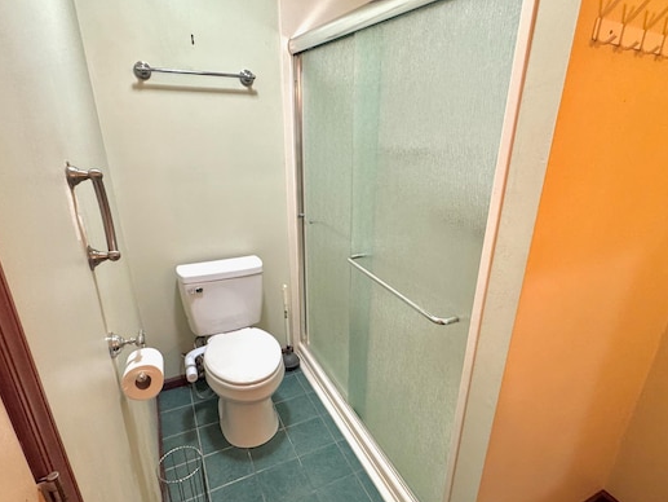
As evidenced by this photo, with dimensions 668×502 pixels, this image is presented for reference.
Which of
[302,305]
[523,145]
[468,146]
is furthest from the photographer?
[302,305]

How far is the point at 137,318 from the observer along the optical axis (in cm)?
174

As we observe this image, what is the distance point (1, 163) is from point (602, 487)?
2008 millimetres

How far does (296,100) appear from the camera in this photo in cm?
186

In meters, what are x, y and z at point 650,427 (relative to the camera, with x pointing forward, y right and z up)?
(1.17, 1.11, -0.62)

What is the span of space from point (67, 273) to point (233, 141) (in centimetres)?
131

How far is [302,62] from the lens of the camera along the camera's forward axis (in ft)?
5.90

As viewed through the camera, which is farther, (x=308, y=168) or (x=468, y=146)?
(x=308, y=168)

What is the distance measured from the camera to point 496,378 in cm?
82

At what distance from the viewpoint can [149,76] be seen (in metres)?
1.62

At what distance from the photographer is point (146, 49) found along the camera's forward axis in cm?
160

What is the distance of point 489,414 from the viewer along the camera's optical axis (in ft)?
2.81

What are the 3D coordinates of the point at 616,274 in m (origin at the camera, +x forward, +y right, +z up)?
(0.89, 0.73, -0.06)

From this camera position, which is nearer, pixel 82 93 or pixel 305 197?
pixel 82 93

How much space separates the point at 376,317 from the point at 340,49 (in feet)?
3.52

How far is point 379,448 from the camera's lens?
61.1 inches

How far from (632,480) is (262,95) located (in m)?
2.24

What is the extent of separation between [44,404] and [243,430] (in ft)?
4.55

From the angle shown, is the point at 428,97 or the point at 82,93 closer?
the point at 428,97

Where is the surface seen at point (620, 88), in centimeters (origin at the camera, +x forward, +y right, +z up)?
(67, 54, 31)

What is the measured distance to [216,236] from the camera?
1.93m

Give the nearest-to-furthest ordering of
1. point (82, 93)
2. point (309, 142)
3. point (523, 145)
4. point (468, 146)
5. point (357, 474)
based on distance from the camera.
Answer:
point (523, 145)
point (468, 146)
point (82, 93)
point (357, 474)
point (309, 142)

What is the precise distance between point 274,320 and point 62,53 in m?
1.56
